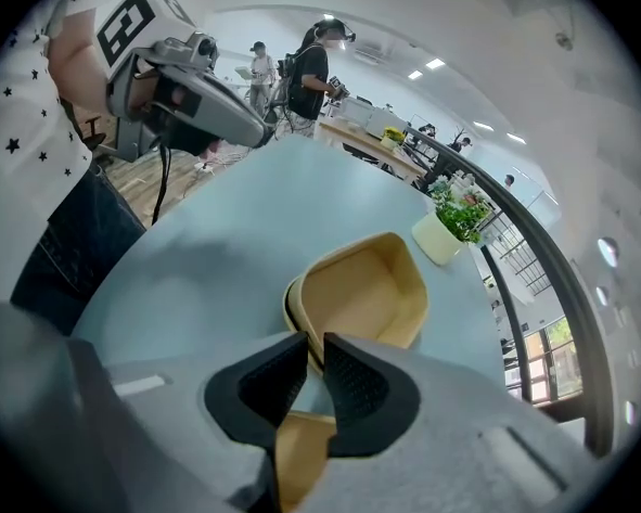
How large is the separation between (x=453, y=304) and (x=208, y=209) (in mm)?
509

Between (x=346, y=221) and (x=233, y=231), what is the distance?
20.9 cm

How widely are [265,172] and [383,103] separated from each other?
555.5 cm

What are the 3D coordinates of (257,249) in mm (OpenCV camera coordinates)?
(-88, -9, 221)

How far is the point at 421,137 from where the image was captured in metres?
1.248

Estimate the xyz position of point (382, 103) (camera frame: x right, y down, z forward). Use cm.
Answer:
(180.9, -436.9, 345.7)

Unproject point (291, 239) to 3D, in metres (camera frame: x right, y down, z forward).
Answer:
(-0.046, -0.027, 0.252)

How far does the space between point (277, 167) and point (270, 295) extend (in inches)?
12.86

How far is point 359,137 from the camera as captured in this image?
3.201 feet

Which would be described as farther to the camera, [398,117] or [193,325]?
[398,117]

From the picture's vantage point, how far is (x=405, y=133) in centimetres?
113.6

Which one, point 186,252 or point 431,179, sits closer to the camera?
point 186,252

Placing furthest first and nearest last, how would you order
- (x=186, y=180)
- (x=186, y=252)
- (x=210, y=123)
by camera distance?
(x=186, y=180)
(x=186, y=252)
(x=210, y=123)

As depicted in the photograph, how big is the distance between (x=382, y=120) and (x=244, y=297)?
1627mm

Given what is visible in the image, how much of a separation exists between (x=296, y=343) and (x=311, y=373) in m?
0.094

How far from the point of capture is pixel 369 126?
1.157 meters

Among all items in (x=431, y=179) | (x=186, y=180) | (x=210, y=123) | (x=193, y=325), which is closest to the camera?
(x=210, y=123)

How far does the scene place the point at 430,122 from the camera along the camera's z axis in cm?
337.8

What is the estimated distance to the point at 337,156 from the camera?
0.546 m

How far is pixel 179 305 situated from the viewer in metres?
0.145

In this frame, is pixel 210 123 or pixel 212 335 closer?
pixel 210 123

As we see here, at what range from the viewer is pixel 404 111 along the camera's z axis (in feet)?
11.433

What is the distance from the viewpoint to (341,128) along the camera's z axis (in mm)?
973
